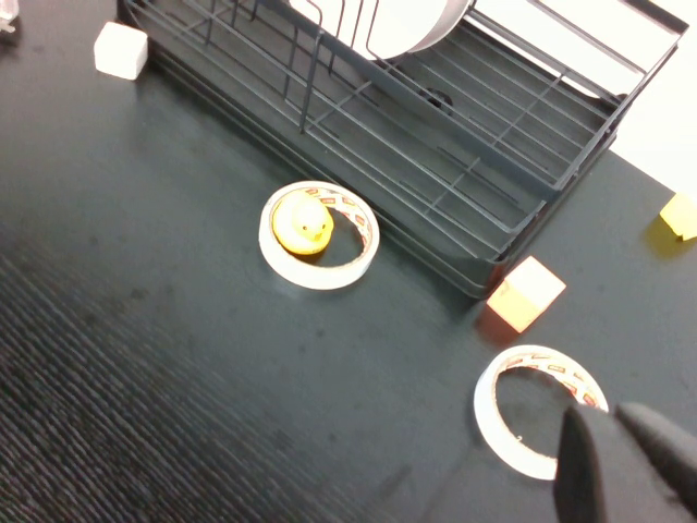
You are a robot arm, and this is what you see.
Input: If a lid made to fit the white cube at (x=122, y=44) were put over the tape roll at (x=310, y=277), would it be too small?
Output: yes
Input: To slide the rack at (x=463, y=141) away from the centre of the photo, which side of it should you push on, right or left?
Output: left
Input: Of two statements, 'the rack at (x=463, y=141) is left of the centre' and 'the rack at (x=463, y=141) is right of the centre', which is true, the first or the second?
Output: the second
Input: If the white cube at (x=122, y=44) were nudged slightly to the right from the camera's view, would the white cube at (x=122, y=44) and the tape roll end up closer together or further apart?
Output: closer together
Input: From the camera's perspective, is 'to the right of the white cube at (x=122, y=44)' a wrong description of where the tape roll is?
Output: no
